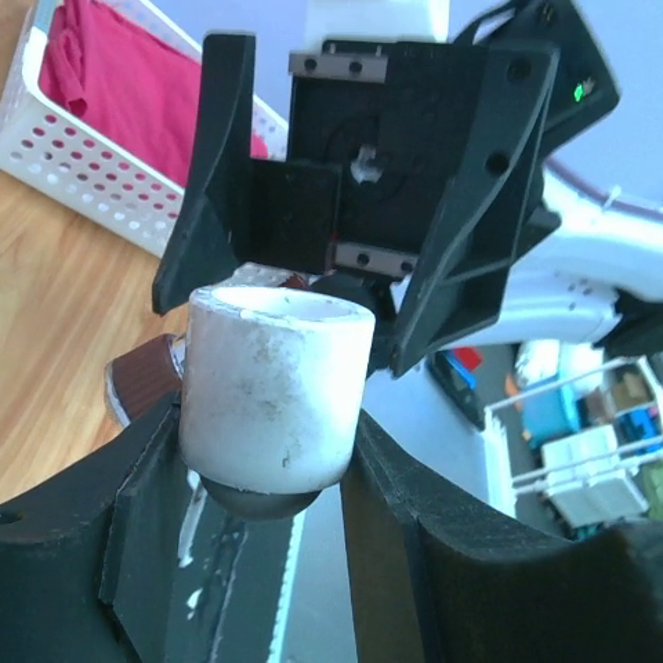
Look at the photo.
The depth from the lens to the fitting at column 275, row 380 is 9.6 cm.
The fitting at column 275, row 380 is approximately 3.2 cm in width.
